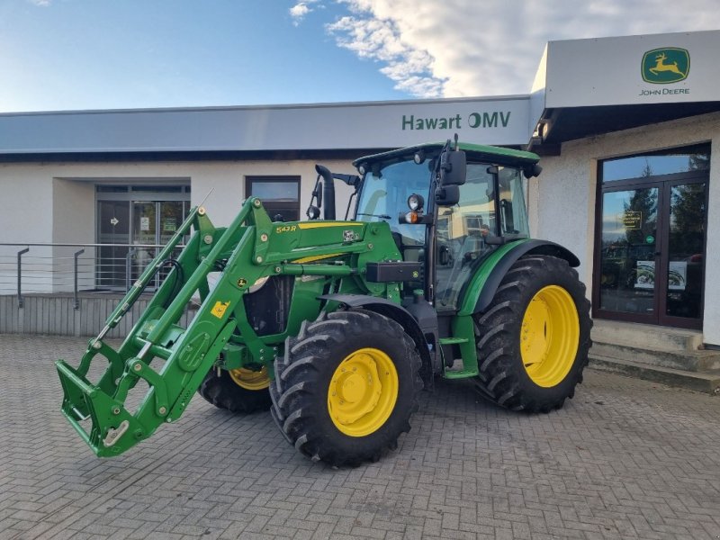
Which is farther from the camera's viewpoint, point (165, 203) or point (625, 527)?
point (165, 203)

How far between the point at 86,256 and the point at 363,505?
10.6 meters

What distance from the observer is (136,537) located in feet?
9.46

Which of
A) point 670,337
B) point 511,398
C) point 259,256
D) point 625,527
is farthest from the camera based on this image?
point 670,337

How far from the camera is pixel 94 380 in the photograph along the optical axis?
4.93 m

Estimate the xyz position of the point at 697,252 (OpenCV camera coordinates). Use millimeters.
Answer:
(4577, -238, 7230)

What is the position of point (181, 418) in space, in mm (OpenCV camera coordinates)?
(-1646, 1372, 4918)

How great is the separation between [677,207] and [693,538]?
225 inches

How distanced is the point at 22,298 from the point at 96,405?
737 centimetres

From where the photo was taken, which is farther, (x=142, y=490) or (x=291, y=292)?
(x=291, y=292)

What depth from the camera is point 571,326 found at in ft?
17.8

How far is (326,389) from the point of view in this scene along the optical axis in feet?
11.8

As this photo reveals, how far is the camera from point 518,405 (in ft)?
16.1

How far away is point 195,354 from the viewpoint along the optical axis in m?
3.55

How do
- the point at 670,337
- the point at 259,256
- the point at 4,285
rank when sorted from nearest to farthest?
the point at 259,256 < the point at 670,337 < the point at 4,285

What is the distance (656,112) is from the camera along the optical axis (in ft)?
22.7

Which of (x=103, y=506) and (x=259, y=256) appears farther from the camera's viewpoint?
(x=259, y=256)

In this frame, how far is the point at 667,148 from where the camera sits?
24.5ft

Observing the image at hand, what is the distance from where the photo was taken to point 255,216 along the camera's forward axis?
3938 millimetres

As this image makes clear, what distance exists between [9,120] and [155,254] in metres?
3.81

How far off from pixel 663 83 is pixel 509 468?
195 inches

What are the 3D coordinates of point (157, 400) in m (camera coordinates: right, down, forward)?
(-1.30, 0.83, 3.42)

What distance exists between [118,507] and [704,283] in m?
7.11
